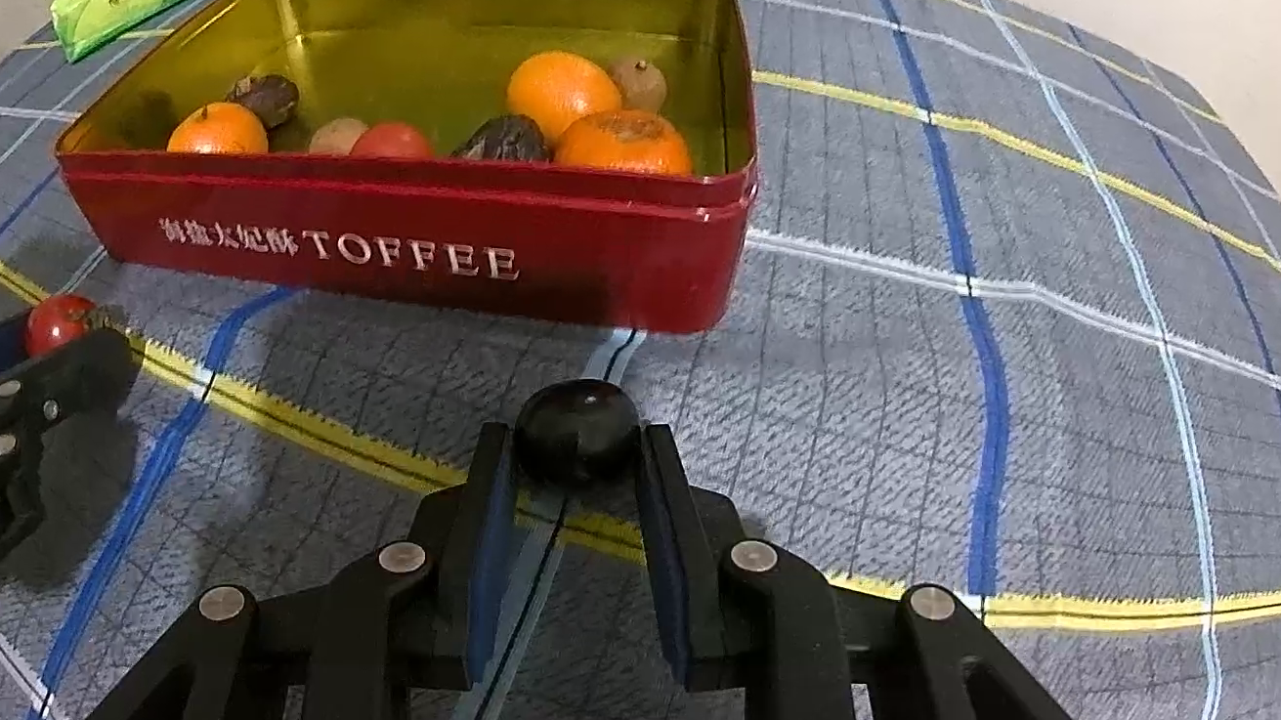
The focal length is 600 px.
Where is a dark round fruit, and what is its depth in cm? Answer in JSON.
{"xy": [579, 435], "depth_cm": 10.9}
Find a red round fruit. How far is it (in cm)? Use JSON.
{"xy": [395, 139], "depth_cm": 17.3}
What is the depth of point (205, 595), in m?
0.06
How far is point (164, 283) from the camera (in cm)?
17.3
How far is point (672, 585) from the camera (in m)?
0.07
